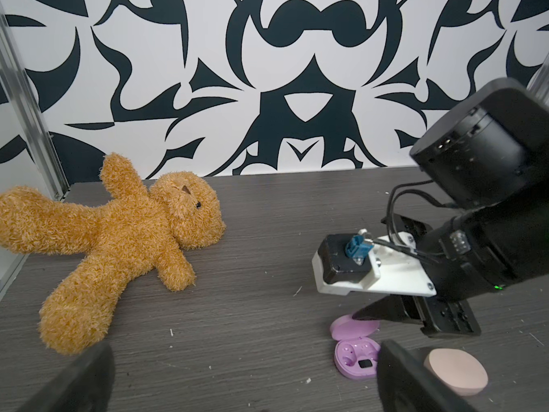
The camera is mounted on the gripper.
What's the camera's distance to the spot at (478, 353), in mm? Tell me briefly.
The distance from the camera to the spot at (478, 353) is 381 mm.
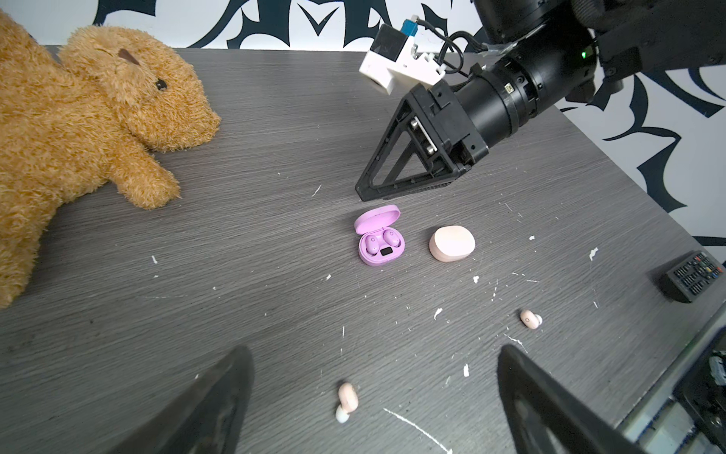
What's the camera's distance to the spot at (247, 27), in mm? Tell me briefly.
The distance from the camera to the spot at (247, 27) is 494 mm.
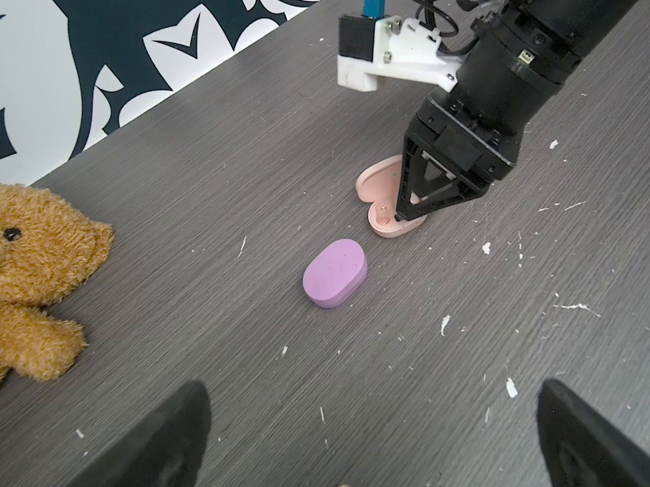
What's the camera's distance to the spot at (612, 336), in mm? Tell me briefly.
The distance from the camera to the spot at (612, 336) is 230 mm.
